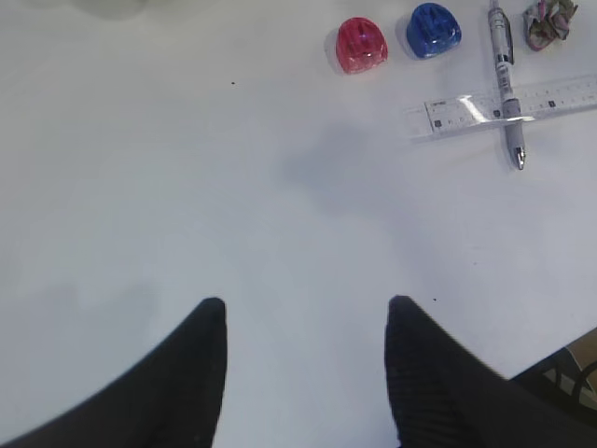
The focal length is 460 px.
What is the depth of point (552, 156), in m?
0.358
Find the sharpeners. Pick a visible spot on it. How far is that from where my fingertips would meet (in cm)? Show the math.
Where the fingertips would meet: pixel (307, 329), depth ≈ 12.0 cm
Sharpeners: pixel (361, 45), depth ≈ 36.0 cm
Ahead = object depth − fingertip depth = 36.0 − 12.0 = 24.0 cm
Right of the fingertips ≈ 4.7 cm
Down from the fingertips ≈ -15.9 cm
Straight-line distance = √(ahead² + right² + down²) = √(24.0² + 4.7² + (-15.9)²) = 29.2 cm
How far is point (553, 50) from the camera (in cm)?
38.2
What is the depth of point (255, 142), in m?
0.355
